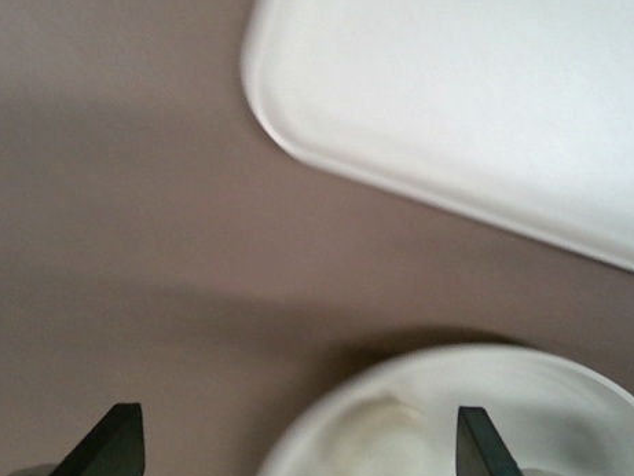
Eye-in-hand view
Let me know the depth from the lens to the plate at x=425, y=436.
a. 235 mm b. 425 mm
a

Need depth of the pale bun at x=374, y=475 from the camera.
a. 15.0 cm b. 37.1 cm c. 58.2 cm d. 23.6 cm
d

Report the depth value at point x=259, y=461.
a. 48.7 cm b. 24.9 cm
b

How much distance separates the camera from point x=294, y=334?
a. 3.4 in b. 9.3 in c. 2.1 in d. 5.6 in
b

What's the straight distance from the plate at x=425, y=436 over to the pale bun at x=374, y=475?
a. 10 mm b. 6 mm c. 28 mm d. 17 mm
c

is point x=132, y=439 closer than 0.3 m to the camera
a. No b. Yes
b

